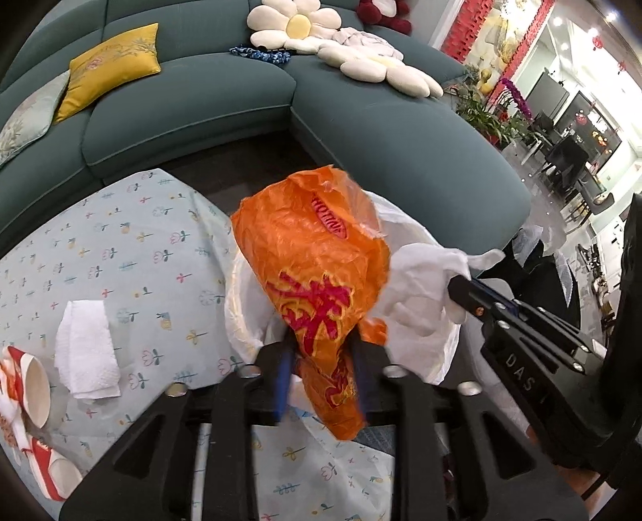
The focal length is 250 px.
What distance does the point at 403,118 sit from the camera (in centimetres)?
58.5

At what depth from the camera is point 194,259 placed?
238 mm

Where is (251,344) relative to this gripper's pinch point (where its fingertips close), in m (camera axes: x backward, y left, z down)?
(-0.053, 0.055, 0.032)

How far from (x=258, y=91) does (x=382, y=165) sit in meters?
0.464

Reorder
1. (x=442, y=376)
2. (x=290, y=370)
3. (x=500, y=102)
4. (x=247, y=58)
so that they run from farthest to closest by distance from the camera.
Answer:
(x=500, y=102)
(x=247, y=58)
(x=442, y=376)
(x=290, y=370)

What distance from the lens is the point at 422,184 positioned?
0.486m

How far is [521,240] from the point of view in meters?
0.725

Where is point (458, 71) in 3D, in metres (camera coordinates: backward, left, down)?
(-0.882, -0.736, -1.024)

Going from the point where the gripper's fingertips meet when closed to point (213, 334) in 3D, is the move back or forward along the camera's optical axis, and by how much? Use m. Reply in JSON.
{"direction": "forward", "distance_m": 0.077}

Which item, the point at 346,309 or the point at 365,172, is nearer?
the point at 346,309

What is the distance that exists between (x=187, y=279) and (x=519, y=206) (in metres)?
0.921

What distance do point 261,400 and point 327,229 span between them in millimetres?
71

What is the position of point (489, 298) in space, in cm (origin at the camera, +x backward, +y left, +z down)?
(-12.8, -10.5, 2.4)

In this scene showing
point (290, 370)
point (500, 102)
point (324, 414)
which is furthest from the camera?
point (500, 102)

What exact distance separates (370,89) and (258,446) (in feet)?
2.879

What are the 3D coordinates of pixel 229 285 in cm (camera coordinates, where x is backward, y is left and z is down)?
(-20.3, 8.0, 2.1)

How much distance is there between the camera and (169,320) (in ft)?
0.663

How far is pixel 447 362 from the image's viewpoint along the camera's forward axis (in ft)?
0.698

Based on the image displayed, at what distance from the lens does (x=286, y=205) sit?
11.0 centimetres

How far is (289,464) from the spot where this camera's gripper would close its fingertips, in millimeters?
151

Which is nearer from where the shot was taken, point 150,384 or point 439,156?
point 150,384

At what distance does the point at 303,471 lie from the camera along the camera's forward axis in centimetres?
16.0

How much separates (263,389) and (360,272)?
0.189ft

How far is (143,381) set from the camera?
166 millimetres

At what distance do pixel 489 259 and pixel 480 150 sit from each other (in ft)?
2.422

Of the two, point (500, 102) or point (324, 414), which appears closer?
point (324, 414)

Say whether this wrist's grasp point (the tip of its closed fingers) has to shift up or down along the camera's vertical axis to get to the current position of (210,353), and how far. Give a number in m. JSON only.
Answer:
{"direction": "down", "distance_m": 0.050}
